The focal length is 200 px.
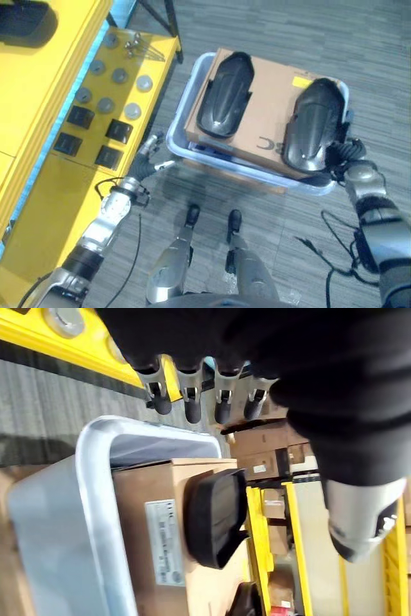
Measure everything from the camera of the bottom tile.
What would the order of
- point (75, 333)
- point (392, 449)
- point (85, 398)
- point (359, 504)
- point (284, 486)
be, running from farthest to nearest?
point (284, 486), point (85, 398), point (75, 333), point (359, 504), point (392, 449)

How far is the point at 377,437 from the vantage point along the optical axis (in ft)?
0.202

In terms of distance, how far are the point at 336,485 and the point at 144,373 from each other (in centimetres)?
11.6

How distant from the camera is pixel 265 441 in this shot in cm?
182.5

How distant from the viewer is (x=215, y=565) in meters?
0.246

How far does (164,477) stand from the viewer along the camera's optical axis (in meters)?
0.237

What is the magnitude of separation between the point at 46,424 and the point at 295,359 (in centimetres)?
73.1

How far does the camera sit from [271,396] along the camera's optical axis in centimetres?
7.9

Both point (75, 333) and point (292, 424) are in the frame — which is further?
point (75, 333)

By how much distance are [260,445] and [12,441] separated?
167.3 centimetres

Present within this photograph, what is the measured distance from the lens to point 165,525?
24.3 cm

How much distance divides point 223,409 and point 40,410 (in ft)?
2.116

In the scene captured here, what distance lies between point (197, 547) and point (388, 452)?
0.213m

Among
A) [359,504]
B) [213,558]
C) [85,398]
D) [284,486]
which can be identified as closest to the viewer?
[359,504]

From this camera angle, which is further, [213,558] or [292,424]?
[213,558]

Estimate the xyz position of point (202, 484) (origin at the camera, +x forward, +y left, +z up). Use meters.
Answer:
(0.262, 0.010, -0.012)

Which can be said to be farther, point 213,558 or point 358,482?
point 213,558

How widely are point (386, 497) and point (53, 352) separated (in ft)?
2.143

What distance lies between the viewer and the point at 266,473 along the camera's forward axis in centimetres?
183.5

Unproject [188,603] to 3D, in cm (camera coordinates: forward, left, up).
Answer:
(24.6, 2.6, -15.9)

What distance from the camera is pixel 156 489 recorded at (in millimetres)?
243

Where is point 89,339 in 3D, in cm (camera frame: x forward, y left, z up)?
(50.6, 30.7, 34.8)

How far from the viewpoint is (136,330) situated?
6.9cm
